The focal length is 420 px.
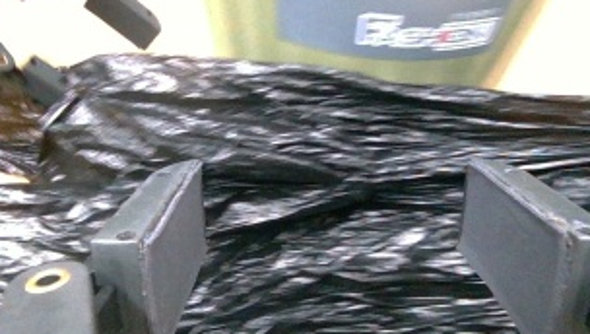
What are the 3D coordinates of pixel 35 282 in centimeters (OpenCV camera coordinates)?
(-3.9, 1.8, 6.4)

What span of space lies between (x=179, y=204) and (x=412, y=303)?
0.114m

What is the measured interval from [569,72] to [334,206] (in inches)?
7.91

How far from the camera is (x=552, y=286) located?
72mm

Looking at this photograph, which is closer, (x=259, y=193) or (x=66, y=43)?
(x=259, y=193)

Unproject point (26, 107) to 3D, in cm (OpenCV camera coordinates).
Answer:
(-12.0, -2.7, 18.8)

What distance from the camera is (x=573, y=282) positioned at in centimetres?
6.9

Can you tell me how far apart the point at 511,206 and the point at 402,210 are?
102 millimetres

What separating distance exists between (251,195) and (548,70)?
0.217m

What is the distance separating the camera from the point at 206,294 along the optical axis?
0.161m

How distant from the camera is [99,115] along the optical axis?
192mm

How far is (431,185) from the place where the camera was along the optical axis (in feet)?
0.626

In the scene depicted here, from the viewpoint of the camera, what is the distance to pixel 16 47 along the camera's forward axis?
0.883 feet

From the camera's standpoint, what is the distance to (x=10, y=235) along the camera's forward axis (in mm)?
178

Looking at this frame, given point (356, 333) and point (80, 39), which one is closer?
point (356, 333)

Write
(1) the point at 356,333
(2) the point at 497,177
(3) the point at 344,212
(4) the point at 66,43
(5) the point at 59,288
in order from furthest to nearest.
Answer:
(4) the point at 66,43, (3) the point at 344,212, (1) the point at 356,333, (2) the point at 497,177, (5) the point at 59,288

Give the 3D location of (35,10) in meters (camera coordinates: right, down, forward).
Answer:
(-0.186, -0.113, 0.300)

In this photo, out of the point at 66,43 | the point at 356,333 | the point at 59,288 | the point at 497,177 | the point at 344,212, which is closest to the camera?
the point at 59,288

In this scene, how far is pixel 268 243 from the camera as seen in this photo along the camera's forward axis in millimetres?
173

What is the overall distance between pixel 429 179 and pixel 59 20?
0.890 feet

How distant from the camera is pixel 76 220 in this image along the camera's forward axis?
0.182 metres

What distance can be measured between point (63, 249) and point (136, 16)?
0.423 ft

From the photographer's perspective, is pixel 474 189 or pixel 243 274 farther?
pixel 243 274
